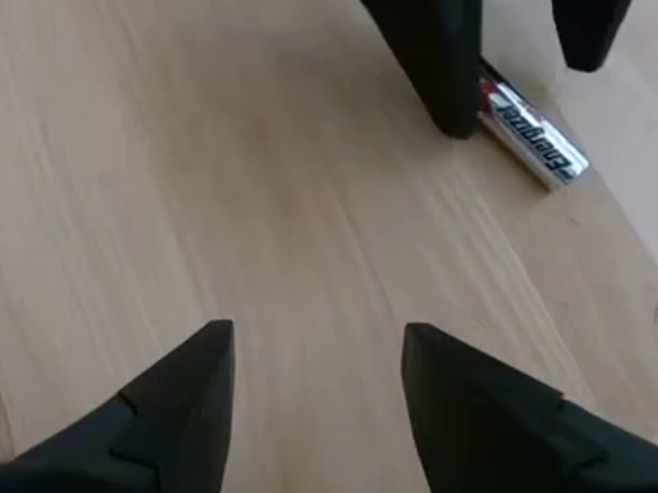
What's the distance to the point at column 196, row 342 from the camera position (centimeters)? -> 9.3
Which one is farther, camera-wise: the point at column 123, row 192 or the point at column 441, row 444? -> point at column 123, row 192
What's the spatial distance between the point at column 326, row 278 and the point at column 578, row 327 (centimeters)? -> 7.2
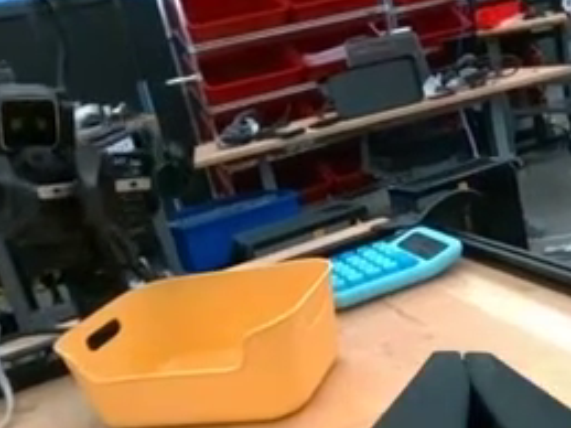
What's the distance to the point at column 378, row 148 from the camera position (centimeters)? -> 322.8
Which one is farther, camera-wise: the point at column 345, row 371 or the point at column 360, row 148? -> point at column 360, row 148
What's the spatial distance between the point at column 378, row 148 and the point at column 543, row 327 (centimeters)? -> 274.6
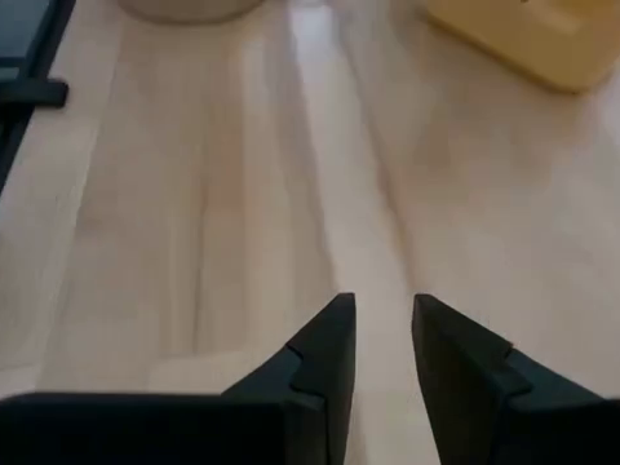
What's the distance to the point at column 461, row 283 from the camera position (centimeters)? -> 21.1
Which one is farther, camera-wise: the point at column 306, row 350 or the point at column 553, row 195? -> point at column 553, row 195
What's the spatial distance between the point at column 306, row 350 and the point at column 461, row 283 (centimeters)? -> 16.0
